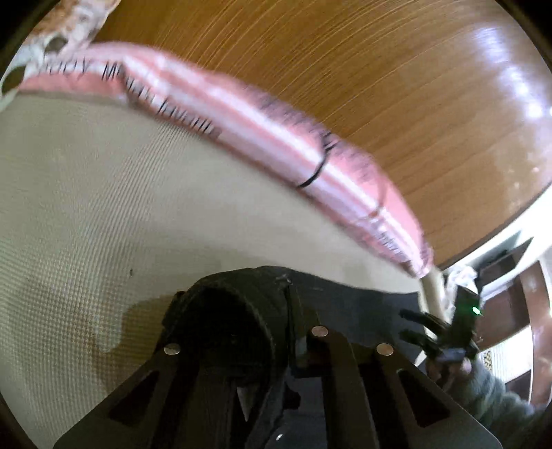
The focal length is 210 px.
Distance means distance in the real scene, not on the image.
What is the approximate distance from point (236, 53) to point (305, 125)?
19.6 cm

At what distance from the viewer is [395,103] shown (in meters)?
0.33

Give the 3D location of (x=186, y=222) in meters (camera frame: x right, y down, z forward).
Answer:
(-0.074, -0.009, 0.162)

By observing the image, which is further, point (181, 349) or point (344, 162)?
point (344, 162)

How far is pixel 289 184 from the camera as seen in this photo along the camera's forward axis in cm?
27.0

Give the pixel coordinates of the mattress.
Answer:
[86,207]

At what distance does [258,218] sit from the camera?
0.22 m

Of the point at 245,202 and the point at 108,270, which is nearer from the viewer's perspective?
the point at 108,270

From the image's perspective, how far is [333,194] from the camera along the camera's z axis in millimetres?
284

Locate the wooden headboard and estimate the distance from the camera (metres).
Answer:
[345, 69], 0.282 metres

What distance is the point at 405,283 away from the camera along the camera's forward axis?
524 mm

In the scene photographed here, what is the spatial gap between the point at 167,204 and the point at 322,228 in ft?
0.70

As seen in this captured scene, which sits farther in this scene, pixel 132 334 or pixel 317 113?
pixel 317 113

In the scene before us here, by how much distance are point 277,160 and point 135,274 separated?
188mm

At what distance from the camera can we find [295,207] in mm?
276

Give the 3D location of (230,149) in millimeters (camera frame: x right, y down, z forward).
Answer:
(-52, -94, 221)

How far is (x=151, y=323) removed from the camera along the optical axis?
111 mm

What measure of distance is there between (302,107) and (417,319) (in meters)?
0.46

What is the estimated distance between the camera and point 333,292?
24.5 cm
